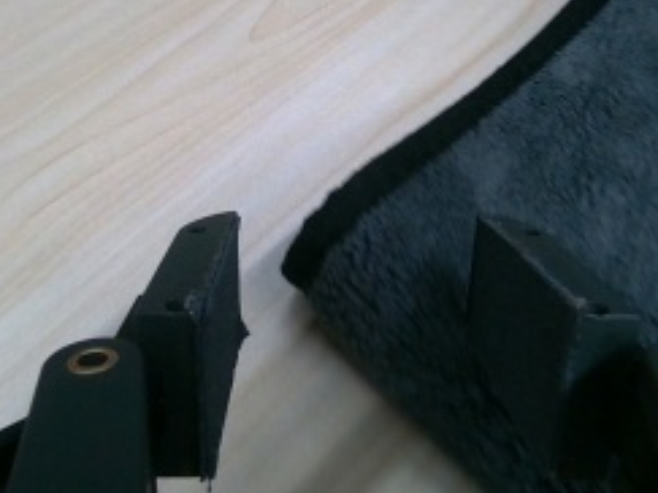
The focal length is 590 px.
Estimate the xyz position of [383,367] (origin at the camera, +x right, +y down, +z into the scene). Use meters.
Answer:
(0.009, 0.021, 0.106)

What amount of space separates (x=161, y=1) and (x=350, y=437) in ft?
0.461

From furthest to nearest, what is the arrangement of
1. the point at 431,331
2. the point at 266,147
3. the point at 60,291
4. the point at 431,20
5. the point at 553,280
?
the point at 431,20, the point at 266,147, the point at 60,291, the point at 431,331, the point at 553,280

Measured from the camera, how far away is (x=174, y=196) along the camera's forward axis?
145 mm

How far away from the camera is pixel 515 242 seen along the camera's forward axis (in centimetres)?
9.0

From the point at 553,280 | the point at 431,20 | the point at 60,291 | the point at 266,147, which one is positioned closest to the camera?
the point at 553,280

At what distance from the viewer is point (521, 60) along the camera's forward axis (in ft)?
0.554

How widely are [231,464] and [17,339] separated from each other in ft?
0.176

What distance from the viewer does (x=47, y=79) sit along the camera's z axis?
16.0 cm

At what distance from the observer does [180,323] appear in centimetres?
7.1

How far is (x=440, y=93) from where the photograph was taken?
0.167 metres

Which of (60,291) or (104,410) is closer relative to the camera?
(104,410)

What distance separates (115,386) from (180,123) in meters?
0.105

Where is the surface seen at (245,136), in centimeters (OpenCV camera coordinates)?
(-2.2, -2.9, 15.5)

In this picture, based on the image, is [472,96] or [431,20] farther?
[431,20]

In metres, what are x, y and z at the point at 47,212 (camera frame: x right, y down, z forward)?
(-0.069, -0.008, 0.140)

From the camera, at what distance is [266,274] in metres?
0.127

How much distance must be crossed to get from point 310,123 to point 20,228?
78mm

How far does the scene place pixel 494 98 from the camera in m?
0.158

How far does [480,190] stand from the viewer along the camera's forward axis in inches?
5.28

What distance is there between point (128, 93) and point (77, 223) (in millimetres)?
42

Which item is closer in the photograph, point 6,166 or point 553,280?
point 553,280

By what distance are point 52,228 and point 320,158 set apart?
2.69 inches
